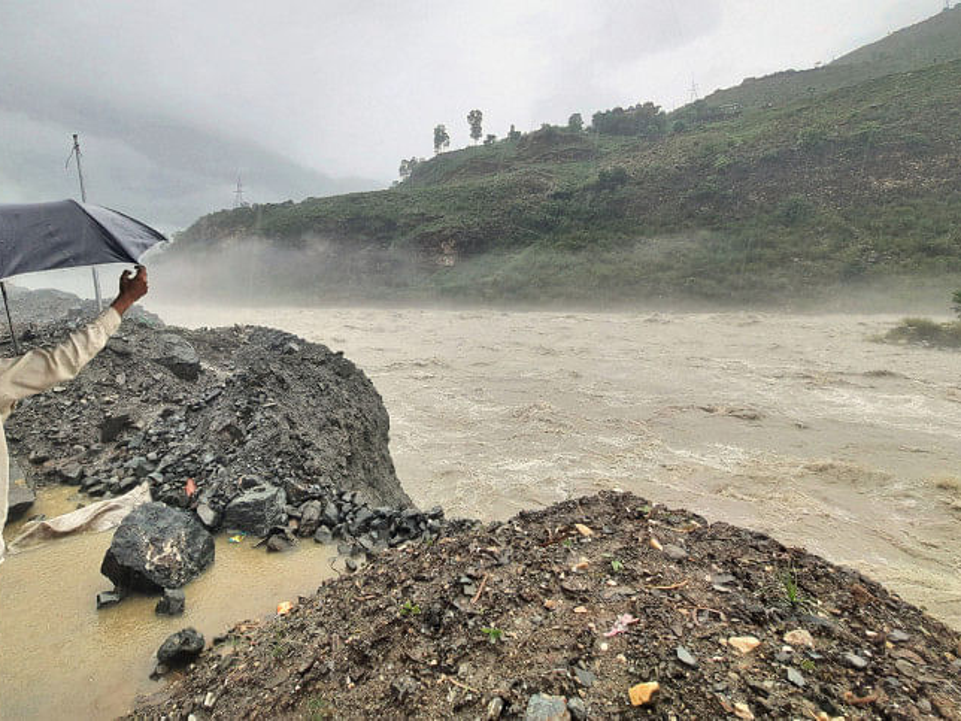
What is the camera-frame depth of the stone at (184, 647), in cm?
323.4
